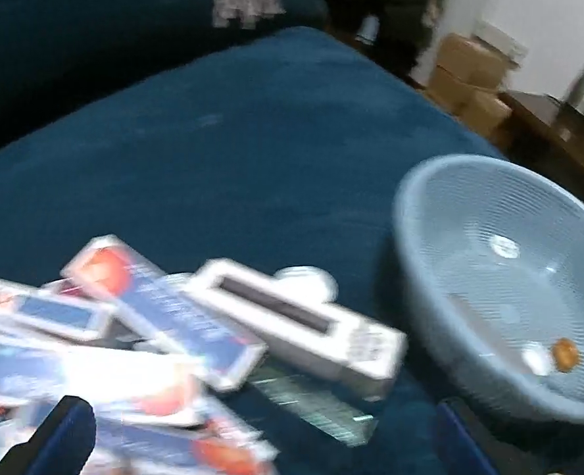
> In this picture, how far from the camera is the orange cap seen at (565, 354) in inches? Round it. Digits only.
11
> How far is the surface at (207, 295) from where the picture was taken in inches? Round it. Digits only.
10
> The surface at (535, 56) is how far from the camera in inches? Round it. Digits only.
52
> Figure out whether the surface at (144, 1) or the surface at (490, 183) is nearer the camera.
surface at (490, 183)
> Depth check: which is nearer the camera, the surface at (81, 429) or the surface at (212, 50)?
surface at (81, 429)
